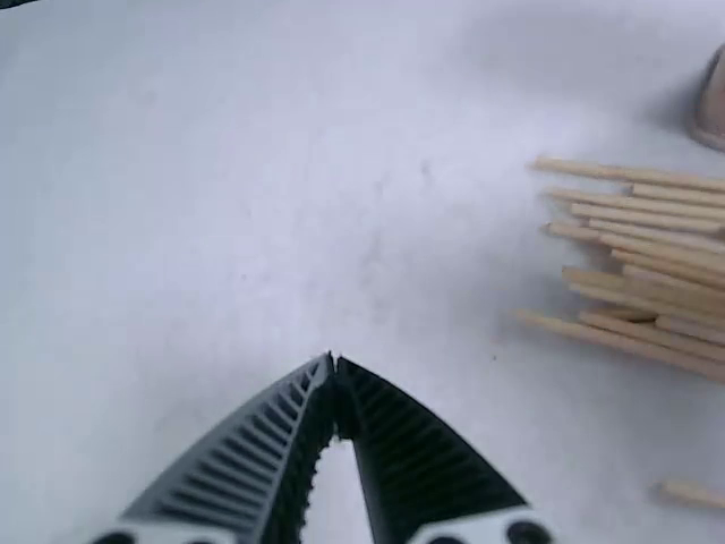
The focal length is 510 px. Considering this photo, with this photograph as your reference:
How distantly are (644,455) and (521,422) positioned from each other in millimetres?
38

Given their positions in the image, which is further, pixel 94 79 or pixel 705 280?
pixel 94 79

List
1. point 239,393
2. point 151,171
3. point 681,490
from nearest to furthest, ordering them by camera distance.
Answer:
point 681,490
point 239,393
point 151,171

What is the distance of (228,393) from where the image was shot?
8.13 inches

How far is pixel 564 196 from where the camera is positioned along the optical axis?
8.17 inches

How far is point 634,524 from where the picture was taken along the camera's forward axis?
0.529ft

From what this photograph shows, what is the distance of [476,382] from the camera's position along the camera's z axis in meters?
0.188

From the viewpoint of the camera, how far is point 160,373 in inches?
8.52

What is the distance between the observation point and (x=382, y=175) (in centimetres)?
23.1

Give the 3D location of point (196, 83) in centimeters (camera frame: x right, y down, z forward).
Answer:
(-8.3, -9.8, 27.8)

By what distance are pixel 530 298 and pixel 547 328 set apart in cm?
1.3

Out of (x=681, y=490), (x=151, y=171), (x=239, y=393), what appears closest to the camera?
(x=681, y=490)

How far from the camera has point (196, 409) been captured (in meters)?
0.207

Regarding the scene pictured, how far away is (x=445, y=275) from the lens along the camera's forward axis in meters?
0.206

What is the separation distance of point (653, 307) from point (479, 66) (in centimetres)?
13.2

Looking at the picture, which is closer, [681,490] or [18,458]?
[681,490]

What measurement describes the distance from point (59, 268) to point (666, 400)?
262 millimetres

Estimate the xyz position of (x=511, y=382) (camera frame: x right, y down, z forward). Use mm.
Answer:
(58, 42, 185)

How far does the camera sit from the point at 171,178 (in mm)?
256

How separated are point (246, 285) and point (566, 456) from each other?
13.9 cm

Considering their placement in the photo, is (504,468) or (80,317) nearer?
(504,468)

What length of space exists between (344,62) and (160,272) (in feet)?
0.451

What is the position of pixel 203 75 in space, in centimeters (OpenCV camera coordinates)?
(-7.9, -10.3, 27.9)
